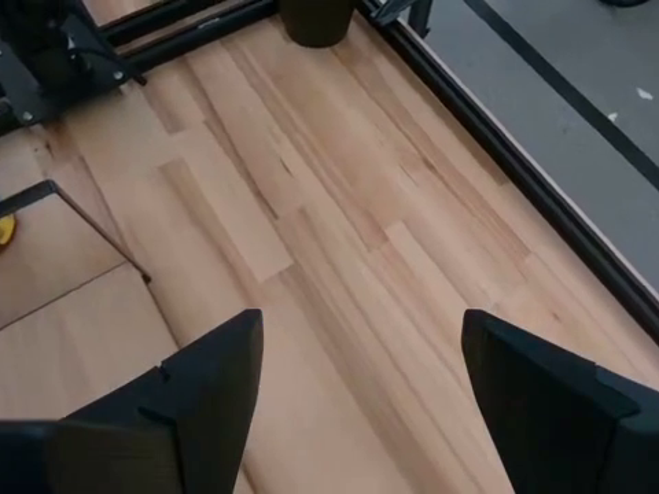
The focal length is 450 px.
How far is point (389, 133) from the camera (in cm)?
51.9
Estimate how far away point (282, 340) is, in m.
0.428
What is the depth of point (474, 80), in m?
1.664
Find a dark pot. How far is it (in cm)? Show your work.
Location: (316, 19)
Endpoints: (284, 24), (349, 24)
Span in pixels = 349 - 284 = 65 px
True span ~ 7.9 cm
Depth = focal length * true span / span in pixels = 450 * 7.9 / 65 = 54.7 cm
